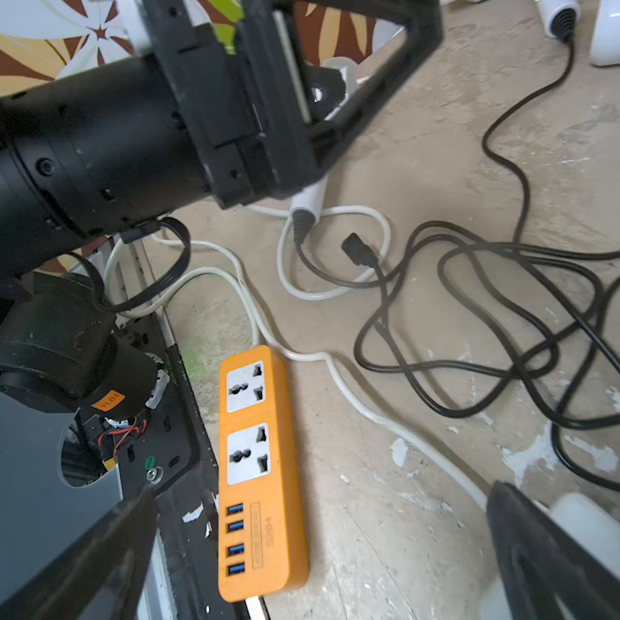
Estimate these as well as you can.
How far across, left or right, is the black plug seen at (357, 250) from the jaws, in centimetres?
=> Roughly 3.4 centimeters right.
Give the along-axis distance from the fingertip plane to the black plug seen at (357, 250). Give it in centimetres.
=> Around 25.5 centimeters forward.
